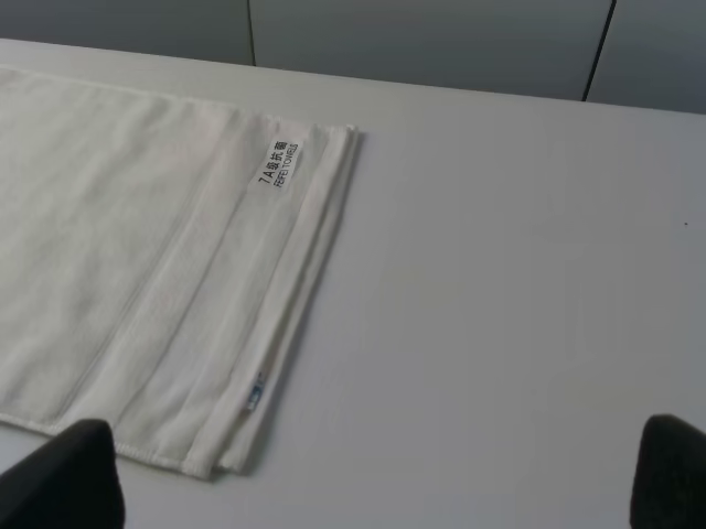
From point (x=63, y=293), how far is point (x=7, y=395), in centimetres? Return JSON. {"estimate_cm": 8.0}
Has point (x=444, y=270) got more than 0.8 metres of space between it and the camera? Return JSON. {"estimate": false}
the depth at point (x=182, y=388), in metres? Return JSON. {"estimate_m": 0.419}
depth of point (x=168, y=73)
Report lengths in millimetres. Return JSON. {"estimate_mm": 645}
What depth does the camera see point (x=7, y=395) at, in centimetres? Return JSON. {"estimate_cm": 41.3}
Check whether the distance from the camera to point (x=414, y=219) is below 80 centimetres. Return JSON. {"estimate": true}
